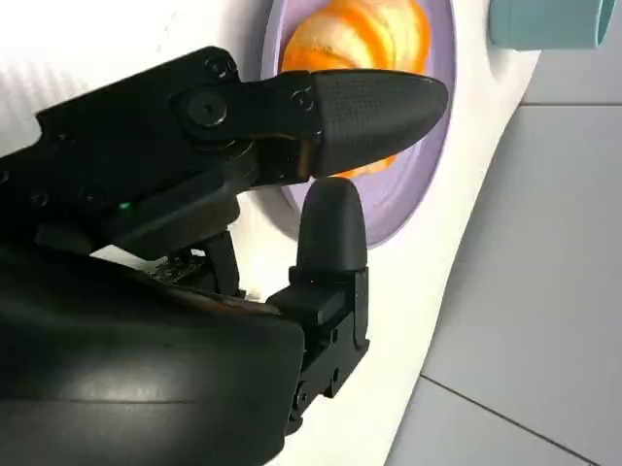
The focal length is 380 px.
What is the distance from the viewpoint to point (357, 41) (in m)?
0.197
